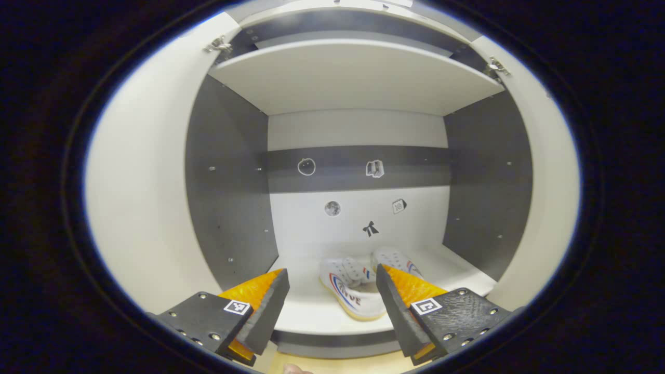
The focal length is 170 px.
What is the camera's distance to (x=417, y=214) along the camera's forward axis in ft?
1.160

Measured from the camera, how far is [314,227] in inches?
14.56

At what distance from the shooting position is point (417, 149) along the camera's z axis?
33.0 centimetres

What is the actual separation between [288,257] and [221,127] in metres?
0.354

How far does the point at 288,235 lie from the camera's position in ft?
1.229

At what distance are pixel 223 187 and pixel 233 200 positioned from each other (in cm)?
3.4

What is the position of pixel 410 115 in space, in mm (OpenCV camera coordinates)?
(178, -190, 318)

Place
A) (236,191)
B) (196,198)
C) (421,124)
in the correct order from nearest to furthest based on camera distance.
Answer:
(196,198), (236,191), (421,124)

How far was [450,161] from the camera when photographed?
330 mm

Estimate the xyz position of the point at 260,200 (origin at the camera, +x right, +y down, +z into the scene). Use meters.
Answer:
(-0.147, 0.030, 0.316)

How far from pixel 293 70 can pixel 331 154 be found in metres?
0.209

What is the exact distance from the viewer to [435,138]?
32.3cm

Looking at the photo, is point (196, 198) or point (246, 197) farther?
point (246, 197)

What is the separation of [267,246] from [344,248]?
0.593ft

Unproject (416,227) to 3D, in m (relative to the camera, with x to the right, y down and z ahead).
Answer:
(0.204, 0.109, 0.359)

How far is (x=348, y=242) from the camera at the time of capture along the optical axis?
1.222 feet

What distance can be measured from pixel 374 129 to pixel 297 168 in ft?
0.631

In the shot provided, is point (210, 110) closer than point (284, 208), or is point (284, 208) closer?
point (210, 110)

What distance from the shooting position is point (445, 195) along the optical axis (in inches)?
13.46

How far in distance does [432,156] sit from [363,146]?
0.551 ft

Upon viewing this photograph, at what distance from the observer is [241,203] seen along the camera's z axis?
0.242m

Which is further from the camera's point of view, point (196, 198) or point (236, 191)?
point (236, 191)

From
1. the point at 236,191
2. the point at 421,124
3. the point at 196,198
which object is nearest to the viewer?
the point at 196,198
